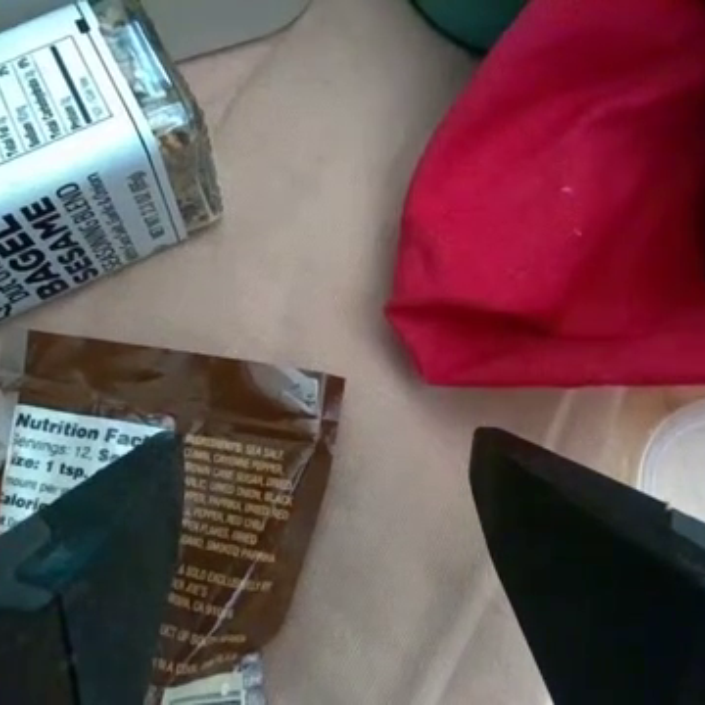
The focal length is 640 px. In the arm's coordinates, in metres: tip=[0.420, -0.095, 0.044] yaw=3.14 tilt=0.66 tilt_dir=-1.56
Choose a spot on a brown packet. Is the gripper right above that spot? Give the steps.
Brown packet: pixel (235, 514)
Spot straight below the gripper: (316, 478)
Offset right in the picture ≈ -0.017 m
Offset up in the picture ≈ -0.007 m
Picture right, in the arm's axes = (cos(yaw), sin(yaw)) = (cos(3.14), sin(3.14)) = (-1.000, 0.002)
Picture up, in the arm's axes = (-sin(yaw), cos(yaw)) = (-0.002, -1.000)
Move = offset right × picture right + offset up × picture up = -0.017 × (-1.000, 0.002) + (-0.007) × (-0.002, -1.000) = (0.017, 0.007) m
New position = tip + move = (0.420, -0.095) + (0.017, 0.007) = (0.437, -0.088) m
Distance to move = √(0.017² + 0.007²) = 0.018 m
Lined up (within 0.02 m)? 0.018 < 0.02, so yes
